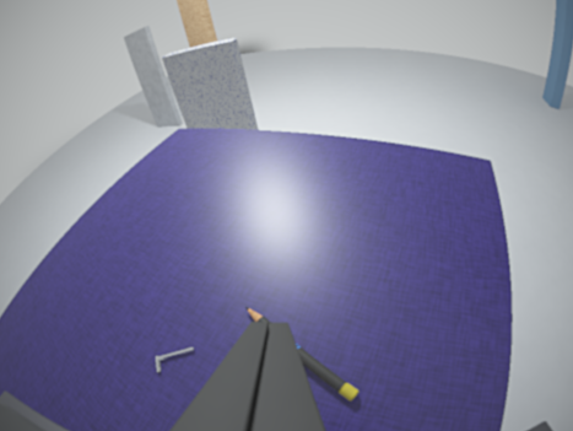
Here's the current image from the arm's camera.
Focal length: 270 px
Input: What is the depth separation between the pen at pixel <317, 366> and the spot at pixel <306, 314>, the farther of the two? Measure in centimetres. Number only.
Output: 4.3
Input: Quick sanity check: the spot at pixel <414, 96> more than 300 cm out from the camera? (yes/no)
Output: no
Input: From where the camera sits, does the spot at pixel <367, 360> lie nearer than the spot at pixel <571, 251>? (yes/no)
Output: yes
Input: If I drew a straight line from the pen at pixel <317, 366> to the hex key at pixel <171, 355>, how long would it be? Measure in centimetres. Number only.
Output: 13.0
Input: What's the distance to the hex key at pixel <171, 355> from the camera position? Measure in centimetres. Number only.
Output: 21.0
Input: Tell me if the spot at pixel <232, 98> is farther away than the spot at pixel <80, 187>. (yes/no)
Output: no
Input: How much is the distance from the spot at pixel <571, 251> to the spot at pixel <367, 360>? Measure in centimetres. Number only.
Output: 137.7
